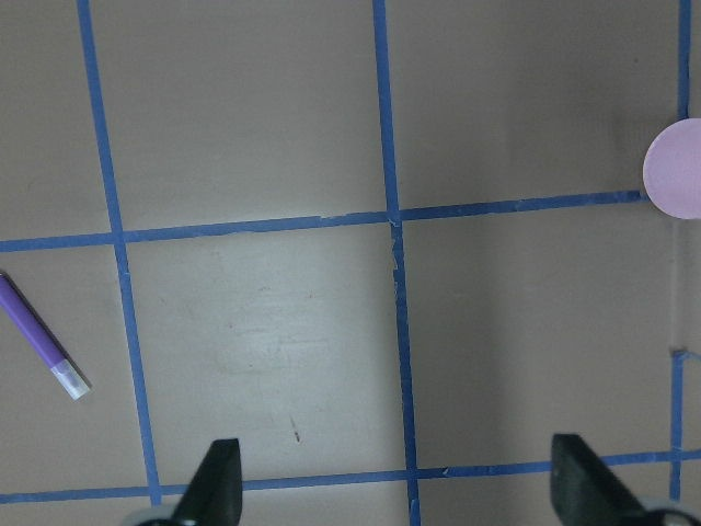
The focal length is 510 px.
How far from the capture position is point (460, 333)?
0.451 meters

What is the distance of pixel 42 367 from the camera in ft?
1.518

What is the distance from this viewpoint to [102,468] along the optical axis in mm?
478

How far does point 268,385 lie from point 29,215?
0.843ft

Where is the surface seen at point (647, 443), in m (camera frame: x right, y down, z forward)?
(0.269, 0.163, 0.463)

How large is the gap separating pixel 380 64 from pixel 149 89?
19.3 centimetres

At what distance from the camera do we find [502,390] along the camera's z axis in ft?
1.502

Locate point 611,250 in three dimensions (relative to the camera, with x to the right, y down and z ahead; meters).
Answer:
(0.222, -0.013, 0.436)

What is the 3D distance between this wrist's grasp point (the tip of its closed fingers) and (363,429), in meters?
0.320

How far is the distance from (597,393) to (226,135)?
0.398m

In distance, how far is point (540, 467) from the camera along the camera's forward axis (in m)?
0.469

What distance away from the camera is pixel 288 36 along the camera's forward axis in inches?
16.32

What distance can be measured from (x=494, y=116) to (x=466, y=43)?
2.49 inches

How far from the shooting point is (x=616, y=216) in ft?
1.416

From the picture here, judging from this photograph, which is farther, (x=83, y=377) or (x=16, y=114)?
(x=83, y=377)

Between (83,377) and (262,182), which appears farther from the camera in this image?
(83,377)

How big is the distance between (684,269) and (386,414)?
0.949 feet

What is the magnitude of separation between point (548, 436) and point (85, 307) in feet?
1.422

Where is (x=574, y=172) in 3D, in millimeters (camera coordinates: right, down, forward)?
(186, -78, 427)

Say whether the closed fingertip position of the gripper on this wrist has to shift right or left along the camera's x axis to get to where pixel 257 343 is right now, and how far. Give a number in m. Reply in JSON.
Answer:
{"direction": "left", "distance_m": 0.098}

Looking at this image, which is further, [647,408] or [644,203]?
[647,408]

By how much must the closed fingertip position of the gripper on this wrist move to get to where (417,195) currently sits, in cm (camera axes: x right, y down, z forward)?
(4.2, -11.7, 27.2)

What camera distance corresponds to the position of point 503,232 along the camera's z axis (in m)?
0.436

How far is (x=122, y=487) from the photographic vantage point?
48.1 centimetres

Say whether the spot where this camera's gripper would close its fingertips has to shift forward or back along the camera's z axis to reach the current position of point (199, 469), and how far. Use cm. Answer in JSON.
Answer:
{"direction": "back", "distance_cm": 3.2}
